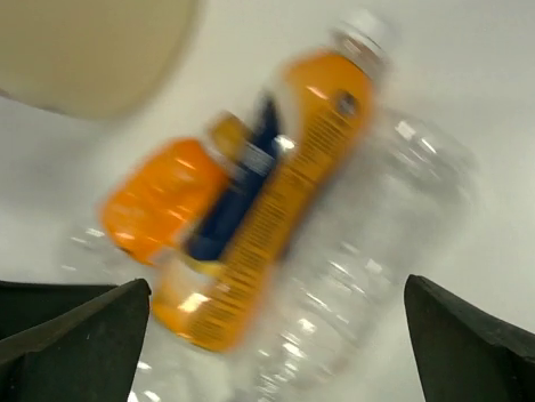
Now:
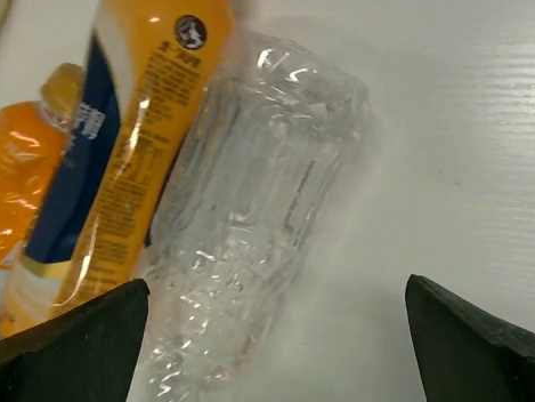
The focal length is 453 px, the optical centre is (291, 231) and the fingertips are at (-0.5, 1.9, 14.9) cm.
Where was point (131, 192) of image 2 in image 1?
[275, 215]
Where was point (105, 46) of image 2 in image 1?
[281, 107]
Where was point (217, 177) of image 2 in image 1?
[346, 214]
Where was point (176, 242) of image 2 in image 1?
[303, 260]
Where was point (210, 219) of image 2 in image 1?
[332, 246]
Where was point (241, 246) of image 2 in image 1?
[353, 270]
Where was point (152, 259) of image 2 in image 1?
[283, 271]
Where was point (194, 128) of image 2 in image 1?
[335, 174]
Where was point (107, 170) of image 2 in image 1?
[259, 196]
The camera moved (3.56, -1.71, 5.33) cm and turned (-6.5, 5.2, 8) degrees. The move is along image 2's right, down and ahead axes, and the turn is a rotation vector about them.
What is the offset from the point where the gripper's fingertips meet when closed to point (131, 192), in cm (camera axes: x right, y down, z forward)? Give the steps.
Same point in image 1: (275, 215)
Lens distortion: small
Corrected for the turn = (275, 215) rotated by (6.5, -5.2, -8) degrees = (228, 168)
Parallax in x = 228 - 131 = 97 px
Pixels from centre = 228 - 291 = -63 px
Depth = (focal length * move right - pixels from centre * move ahead) / parallax = (453 * 3.56 - (-63) * 5.33) / 97 = (1612.68 - (-335.79)) / 97 = 1948.47 / 97 = 20.1 cm
Right of the camera = (x - centre x) * depth / focal length = (131 - 291) * 20.1 / 453 = -7.1 cm
Down from the camera = (y - centre y) * depth / focal length = (192 - 231) * 20.1 / 453 = -1.7 cm
From the fingertips = (right, down, depth) - fingertips = (-7.1, -1.7, 20.1) - (-0.5, 1.9, 14.9) = (-6.6, -3.6, 5.2) cm
Between the fingers? no
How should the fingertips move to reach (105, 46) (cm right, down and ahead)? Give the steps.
Same point in image 1: (281, 107)
Lens distortion: small
Corrected for the turn = (281, 107) rotated by (6.5, -5.2, -8) degrees = (217, 54)
Parallax in x = 217 - 105 = 112 px
Pixels from centre = 217 - 291 = -74 px
Depth = (focal length * move right - pixels from centre * move ahead) / parallax = (453 * 3.56 - (-74) * 5.33) / 112 = (1612.68 - (-394.42)) / 112 = 2007.1 / 112 = 17.9 cm
Right of the camera ~ -7.5 cm
Down from the camera ~ -7.4 cm
From the fingertips = (right, down, depth) - fingertips = (-7.5, -7.4, 17.9) - (-0.5, 1.9, 14.9) = (-7.0, -9.3, 3.0) cm
Between the fingers? no
